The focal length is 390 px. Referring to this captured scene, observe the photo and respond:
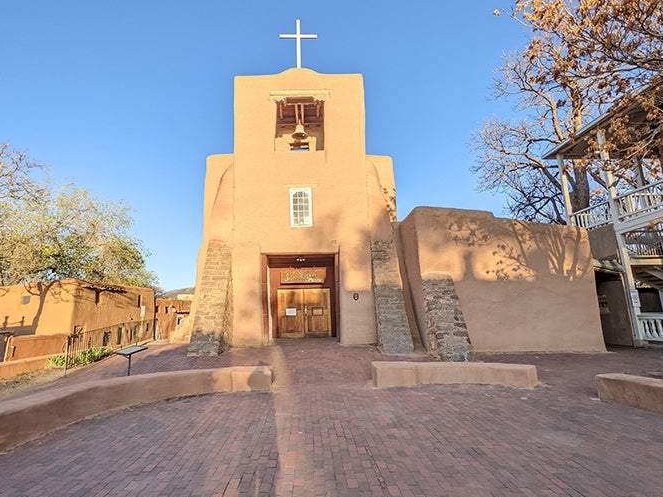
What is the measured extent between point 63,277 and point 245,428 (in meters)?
22.5

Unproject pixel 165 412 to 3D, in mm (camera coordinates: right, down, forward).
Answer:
(-2946, 2881, 6910)

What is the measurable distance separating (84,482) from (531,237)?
547 inches

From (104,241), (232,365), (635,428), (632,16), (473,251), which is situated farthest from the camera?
(104,241)

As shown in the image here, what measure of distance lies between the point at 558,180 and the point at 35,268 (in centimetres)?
2968

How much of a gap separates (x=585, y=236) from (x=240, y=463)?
14240mm

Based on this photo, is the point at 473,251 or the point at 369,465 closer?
the point at 369,465

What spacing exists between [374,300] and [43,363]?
11893mm

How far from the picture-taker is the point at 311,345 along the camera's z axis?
1450cm

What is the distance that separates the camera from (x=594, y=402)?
713 centimetres

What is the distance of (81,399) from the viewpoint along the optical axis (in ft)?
21.0

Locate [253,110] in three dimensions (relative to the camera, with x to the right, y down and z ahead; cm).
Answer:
(-325, -573, 1562)

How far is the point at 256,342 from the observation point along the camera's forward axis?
1418 centimetres

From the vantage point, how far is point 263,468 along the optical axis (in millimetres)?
4432

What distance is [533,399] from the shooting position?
7.37m

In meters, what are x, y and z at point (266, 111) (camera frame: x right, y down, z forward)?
(-2.72, -5.71, 15.70)

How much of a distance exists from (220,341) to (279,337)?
4.49 m

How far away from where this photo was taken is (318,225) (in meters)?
15.0

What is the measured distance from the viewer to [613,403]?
703 cm

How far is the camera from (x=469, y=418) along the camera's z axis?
6.24 metres

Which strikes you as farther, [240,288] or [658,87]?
[240,288]

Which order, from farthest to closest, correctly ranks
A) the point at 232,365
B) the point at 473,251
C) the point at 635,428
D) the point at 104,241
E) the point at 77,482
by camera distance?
1. the point at 104,241
2. the point at 473,251
3. the point at 232,365
4. the point at 635,428
5. the point at 77,482
